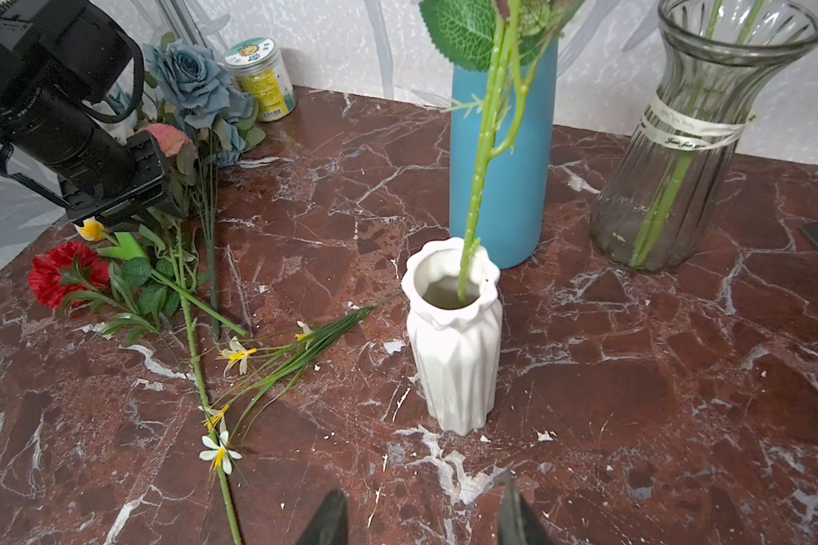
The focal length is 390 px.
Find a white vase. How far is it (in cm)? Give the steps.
Location: (455, 342)
Edges: (409, 340), (501, 333)
Size in the image = sqrt((501 - 409)**2 + (340 - 333)**2) = 92 px
Real size ~ 5.3 cm
Distance from the camera = focal length * real size / size in the image = 390 * 5.3 / 92 = 22.5 cm
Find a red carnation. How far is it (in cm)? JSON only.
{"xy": [66, 275], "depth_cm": 46.0}
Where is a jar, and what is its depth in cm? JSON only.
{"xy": [261, 80], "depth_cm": 59.3}
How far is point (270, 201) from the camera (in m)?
0.54
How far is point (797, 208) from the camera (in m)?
0.43
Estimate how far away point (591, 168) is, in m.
0.50
